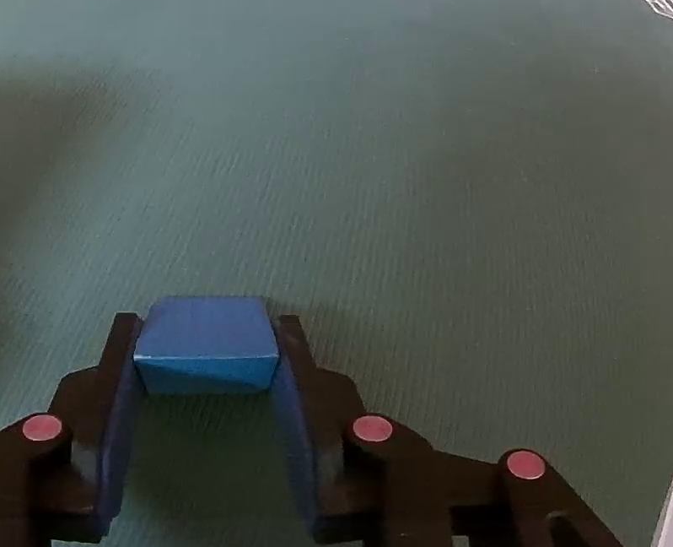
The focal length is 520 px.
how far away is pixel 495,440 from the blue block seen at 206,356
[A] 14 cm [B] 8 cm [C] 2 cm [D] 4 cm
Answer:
[B]
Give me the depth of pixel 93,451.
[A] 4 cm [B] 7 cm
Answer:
[B]
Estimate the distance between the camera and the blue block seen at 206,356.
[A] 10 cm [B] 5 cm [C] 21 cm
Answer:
[A]
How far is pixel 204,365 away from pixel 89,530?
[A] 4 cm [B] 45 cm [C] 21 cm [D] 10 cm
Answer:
[A]
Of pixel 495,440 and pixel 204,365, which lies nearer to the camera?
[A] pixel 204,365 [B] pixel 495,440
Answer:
[A]
